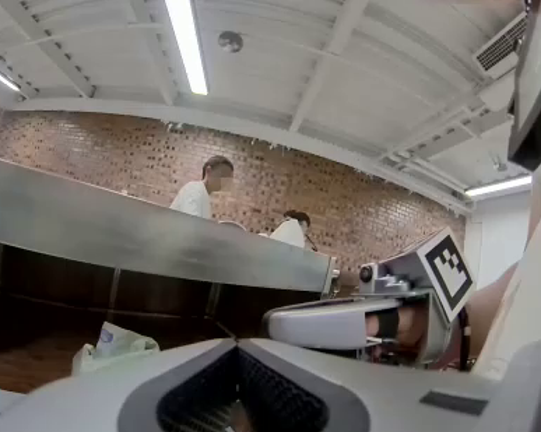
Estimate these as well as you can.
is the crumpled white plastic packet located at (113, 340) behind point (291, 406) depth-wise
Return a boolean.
True
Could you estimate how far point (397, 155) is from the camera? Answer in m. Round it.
Roughly 2.57 m
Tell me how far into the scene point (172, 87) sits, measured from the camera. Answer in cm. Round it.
Roughly 199 cm
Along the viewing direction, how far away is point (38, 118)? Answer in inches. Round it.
Roughly 63 in
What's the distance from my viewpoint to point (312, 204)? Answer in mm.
Roughly 2394 mm
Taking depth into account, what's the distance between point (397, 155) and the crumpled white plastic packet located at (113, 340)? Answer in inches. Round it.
Roughly 123 in
